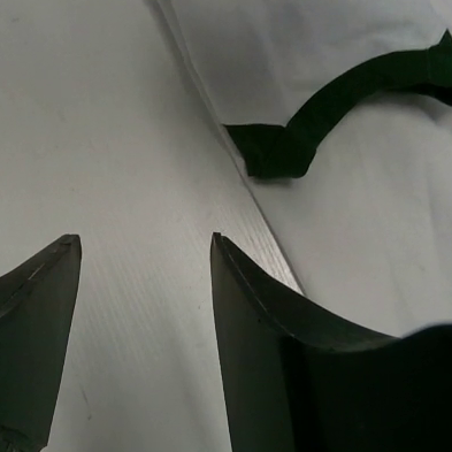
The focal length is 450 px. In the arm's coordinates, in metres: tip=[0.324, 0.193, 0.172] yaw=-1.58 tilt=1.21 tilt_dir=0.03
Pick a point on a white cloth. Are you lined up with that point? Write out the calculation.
White cloth: at (401, 232)
Where the gripper would land if lowered straight down: (178, 296)
Offset right in the picture ≈ 0.146 m
Offset up in the picture ≈ 0.038 m
Picture right, in the arm's axes = (cos(yaw), sin(yaw)) = (cos(-1.58), sin(-1.58)) = (-0.009, -1.000)
Picture up, in the arm's axes = (-sin(yaw), cos(yaw)) = (1.000, -0.009)
Move = offset right * picture right + offset up * picture up = 0.146 * (-0.009, -1.000) + 0.038 * (1.000, -0.009) = (0.037, -0.146) m
Goal = tip + move = (0.324, 0.193) + (0.037, -0.146) = (0.361, 0.047) m
Length of the move = sqrt(0.037^2 + (-0.146)^2) = 0.151 m
Lined up (within 0.02 m)? 0.151 >= 0.02, so no
